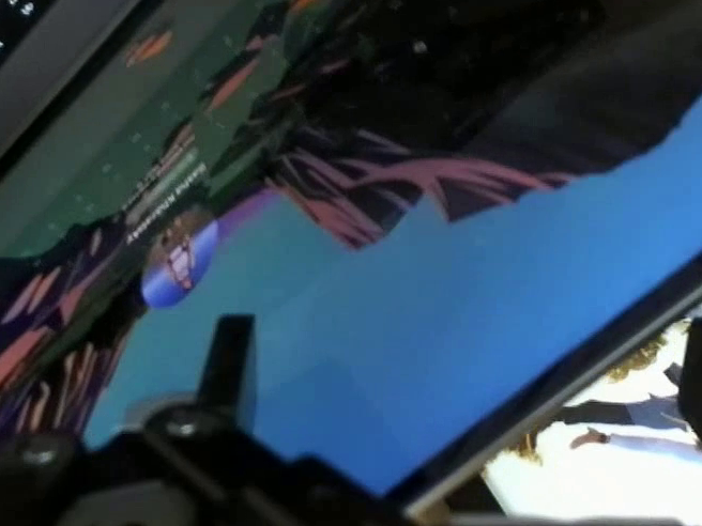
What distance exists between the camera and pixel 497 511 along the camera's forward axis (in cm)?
26.5

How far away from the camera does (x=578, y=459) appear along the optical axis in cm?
27.4

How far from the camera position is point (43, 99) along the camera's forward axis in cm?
30.5

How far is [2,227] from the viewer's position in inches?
11.14

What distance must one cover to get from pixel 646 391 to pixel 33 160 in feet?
0.794

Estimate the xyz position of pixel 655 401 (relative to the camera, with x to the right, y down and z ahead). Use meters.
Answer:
(0.107, 0.049, 0.281)

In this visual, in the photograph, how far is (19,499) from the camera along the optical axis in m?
0.095

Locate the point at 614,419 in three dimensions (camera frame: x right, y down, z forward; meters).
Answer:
(0.092, 0.055, 0.280)

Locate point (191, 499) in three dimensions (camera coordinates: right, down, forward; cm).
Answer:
(-2.2, 3.2, 10.5)

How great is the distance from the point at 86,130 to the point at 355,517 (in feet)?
0.729

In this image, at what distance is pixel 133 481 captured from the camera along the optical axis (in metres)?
0.111

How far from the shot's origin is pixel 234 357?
5.36 inches

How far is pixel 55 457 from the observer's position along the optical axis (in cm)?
10.4

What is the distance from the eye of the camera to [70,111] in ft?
0.970
